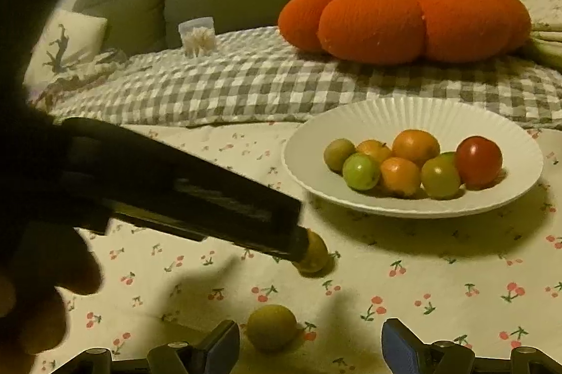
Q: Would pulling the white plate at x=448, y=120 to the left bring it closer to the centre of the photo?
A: yes
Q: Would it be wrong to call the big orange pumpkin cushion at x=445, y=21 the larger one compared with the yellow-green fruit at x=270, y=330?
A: no
